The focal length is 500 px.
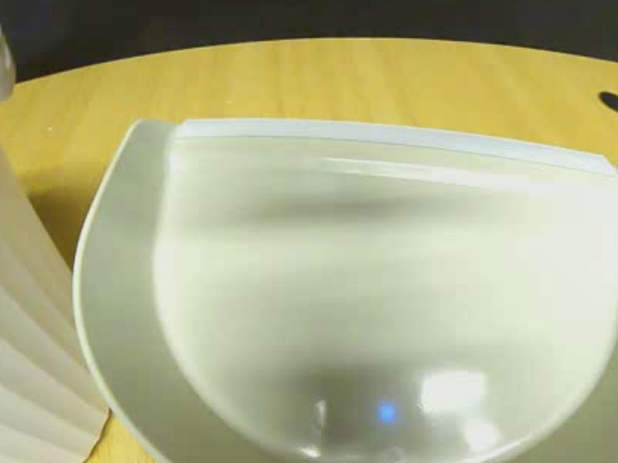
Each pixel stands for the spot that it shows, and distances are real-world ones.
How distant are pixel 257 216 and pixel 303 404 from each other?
0.070 m

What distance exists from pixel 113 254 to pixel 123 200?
2.0 centimetres

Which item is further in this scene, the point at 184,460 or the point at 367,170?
the point at 367,170

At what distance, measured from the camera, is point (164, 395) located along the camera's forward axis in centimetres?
12.4

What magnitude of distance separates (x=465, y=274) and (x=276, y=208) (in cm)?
6.6

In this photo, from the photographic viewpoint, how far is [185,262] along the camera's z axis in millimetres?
158

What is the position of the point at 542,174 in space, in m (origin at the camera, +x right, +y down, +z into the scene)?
(0.078, -0.025, 0.153)

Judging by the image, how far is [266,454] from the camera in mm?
125

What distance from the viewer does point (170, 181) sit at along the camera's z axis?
164mm

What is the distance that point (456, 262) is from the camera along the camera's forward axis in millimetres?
151

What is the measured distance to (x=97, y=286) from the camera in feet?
0.423

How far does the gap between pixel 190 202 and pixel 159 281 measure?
32mm

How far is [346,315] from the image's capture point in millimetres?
148

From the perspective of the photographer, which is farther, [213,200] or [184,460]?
[213,200]

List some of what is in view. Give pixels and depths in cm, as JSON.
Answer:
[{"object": "dustpan", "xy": [393, 324], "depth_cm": 14.5}]

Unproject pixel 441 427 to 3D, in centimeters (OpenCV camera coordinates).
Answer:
(3.8, 6.5, 12.8)

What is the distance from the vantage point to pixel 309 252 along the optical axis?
15.7 cm
